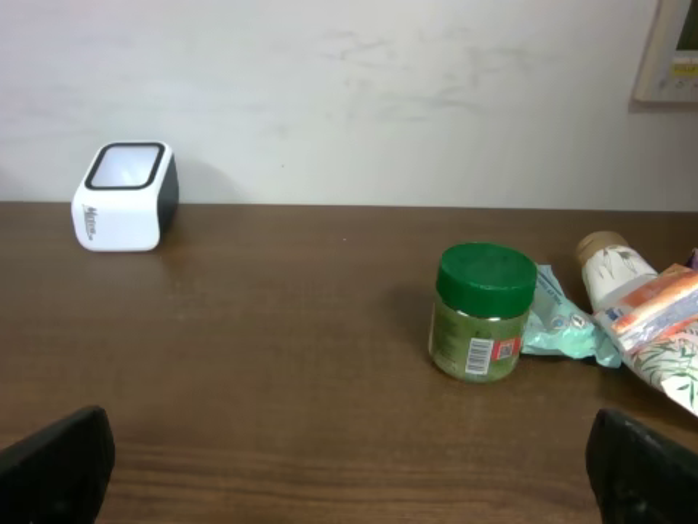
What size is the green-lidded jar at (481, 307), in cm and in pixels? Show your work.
Physical size: about 10.2 cm
Edge pixels: (469, 381), (492, 243)
Size in pixels = sqrt((492 - 469)^2 + (381 - 243)^2) = 140 px
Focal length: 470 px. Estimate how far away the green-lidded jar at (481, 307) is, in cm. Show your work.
Depth = focal length * physical size / size in pixels = 470 * 10.2 / 140 = 34.2 cm
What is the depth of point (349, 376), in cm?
35.4
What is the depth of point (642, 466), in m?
0.077
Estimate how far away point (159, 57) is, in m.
0.552
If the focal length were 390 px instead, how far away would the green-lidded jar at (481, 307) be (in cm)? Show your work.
Depth = focal length * physical size / size in pixels = 390 * 10.2 / 140 = 28.4 cm
